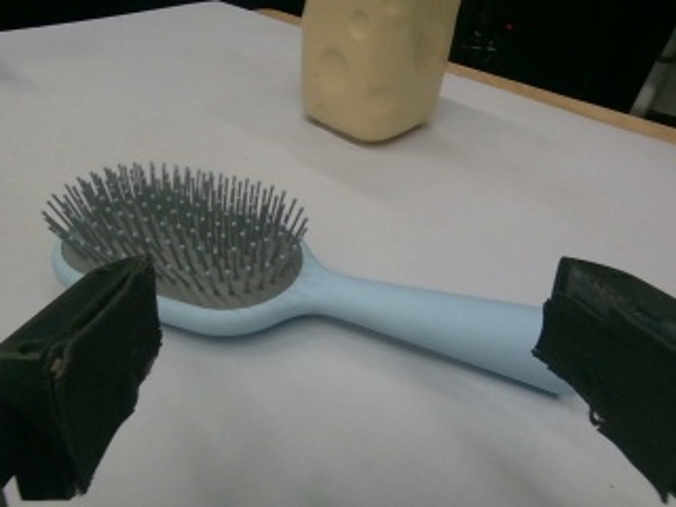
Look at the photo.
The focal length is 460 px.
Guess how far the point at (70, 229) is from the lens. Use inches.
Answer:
7.3 inches
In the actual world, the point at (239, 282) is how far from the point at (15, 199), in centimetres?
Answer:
16.3 centimetres
